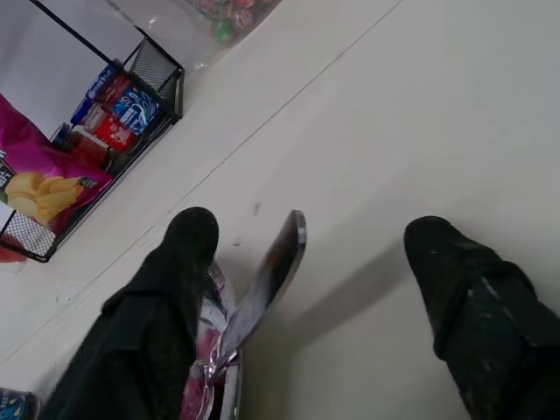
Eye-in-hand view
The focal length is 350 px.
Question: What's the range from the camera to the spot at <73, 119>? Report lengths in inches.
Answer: 16.8

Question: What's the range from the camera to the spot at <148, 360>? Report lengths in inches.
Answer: 2.5

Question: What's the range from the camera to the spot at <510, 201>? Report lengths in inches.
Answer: 3.9

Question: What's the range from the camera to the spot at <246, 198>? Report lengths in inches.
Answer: 7.9

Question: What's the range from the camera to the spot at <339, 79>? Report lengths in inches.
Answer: 8.0

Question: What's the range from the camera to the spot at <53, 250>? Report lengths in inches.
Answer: 18.9

